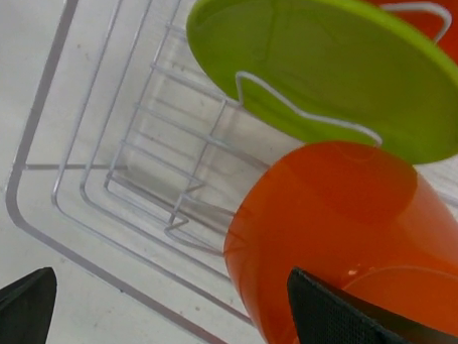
What horizontal direction in the frame should the cup at (341, 211) be shifted so that it lines up with the gripper?
A) right
B) left
B) left
Hey, the gripper's getting a bit close to the lime green plate at (341, 60) — which way should it scoot sideways to back off?
A) left
B) right
A) left
Please indicate whether the robot's gripper is to the left or right of the dish rack at (138, 162) in the image.
A) left
B) right
B) right
Would a robot that picked up the lime green plate at (341, 60) and carried it to the dish rack at (138, 162) need to move it farther from the camera or closer to the camera?
A) closer
B) farther
B) farther
In this photo, which way must the lime green plate at (341, 60) travel vertically to reach the dish rack at (138, 162): up or down?
A) up
B) down
B) down
which way does the lime green plate at (341, 60) move in the image to get to the cup at (341, 211), up or down?
A) up
B) down
B) down
